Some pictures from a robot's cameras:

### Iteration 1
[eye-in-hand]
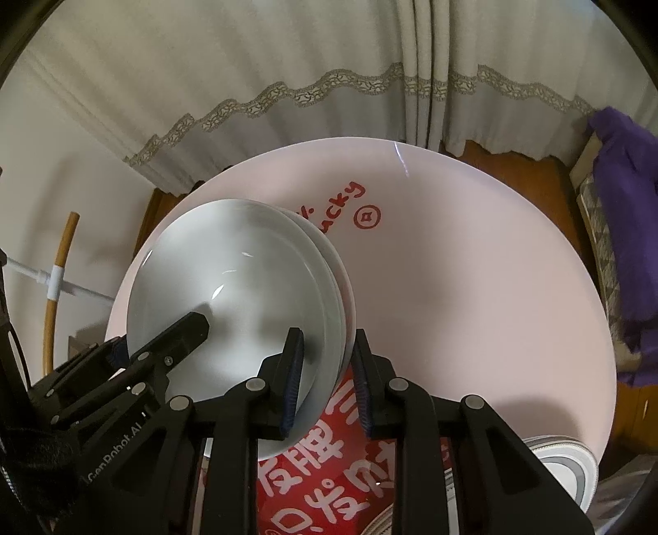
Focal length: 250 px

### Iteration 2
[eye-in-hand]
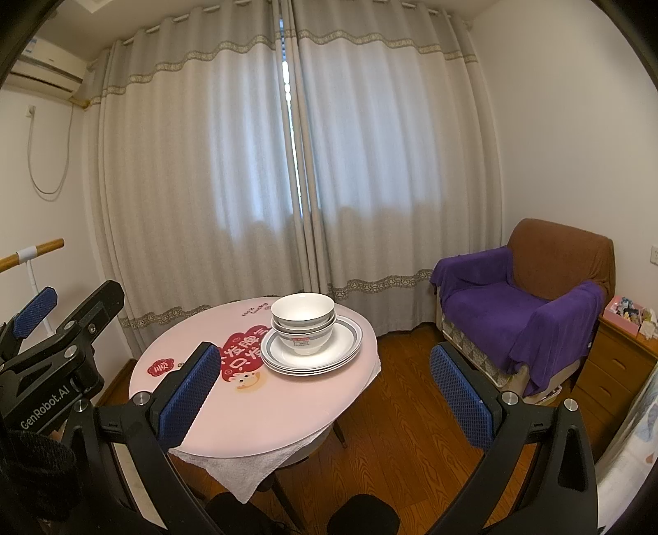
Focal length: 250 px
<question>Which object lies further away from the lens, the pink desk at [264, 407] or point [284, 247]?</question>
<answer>point [284, 247]</answer>
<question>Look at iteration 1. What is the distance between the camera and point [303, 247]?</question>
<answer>125 millimeters</answer>
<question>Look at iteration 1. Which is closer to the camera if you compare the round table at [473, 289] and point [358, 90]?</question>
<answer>the round table at [473, 289]</answer>
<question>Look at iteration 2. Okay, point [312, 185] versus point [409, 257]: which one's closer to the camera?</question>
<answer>point [312, 185]</answer>
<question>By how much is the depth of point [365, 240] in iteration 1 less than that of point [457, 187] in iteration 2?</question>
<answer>1164 millimeters</answer>
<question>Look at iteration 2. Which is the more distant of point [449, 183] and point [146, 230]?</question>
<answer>point [449, 183]</answer>
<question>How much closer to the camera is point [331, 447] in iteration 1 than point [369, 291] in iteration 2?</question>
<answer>1311 millimeters</answer>
